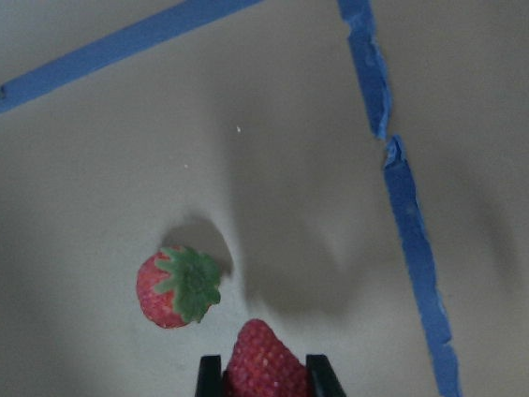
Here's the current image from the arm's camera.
**Question:** I'm wondering whether the strawberry at pixel (x=178, y=278) is less wide than 1 centimetre. (yes/no)
**Answer:** No.

**Question:** What's the depth to the strawberry at pixel (x=178, y=278) in cm? A rough figure will do. Use a full sentence.
**Answer:** Seen from the camera, the strawberry at pixel (x=178, y=278) lies at a depth of 16 centimetres.

